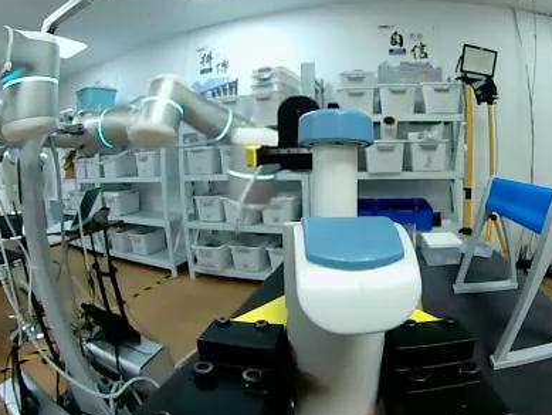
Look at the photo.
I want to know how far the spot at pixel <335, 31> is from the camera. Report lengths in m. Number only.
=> 2.45
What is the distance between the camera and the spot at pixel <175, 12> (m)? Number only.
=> 2.54
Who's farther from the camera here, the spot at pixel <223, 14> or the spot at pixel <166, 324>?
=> spot at pixel <223, 14>
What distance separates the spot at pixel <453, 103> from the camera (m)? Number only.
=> 1.76
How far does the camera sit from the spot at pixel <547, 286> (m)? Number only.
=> 1.64
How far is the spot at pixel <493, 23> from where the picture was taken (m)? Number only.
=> 1.88
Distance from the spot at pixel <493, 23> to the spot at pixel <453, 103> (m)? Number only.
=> 1.27
